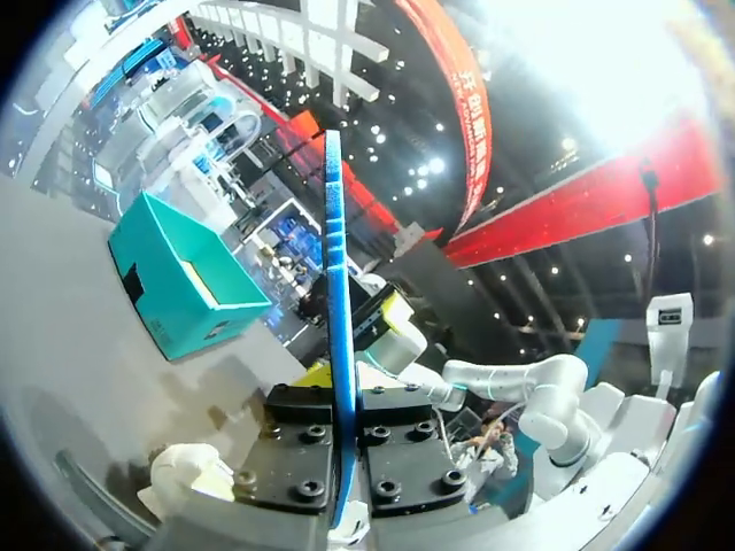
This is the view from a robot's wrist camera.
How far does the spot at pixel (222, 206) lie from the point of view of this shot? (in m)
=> 4.51 m.
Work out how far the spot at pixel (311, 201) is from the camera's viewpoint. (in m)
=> 6.00 m.
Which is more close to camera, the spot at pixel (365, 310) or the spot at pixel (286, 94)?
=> The spot at pixel (365, 310).
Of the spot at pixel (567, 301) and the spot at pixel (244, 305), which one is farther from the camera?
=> The spot at pixel (567, 301).
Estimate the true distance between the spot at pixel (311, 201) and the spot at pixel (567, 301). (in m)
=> 6.64 m.
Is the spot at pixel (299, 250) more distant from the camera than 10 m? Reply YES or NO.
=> NO.
